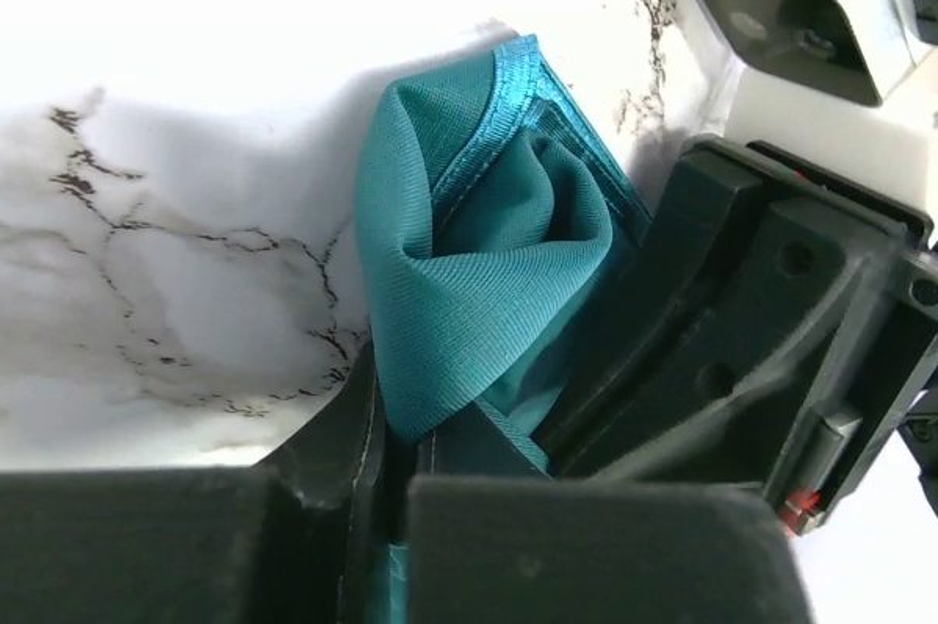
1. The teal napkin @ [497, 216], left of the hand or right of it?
Right.
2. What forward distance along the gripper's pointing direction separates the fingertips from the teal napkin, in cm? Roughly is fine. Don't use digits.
One centimetre.
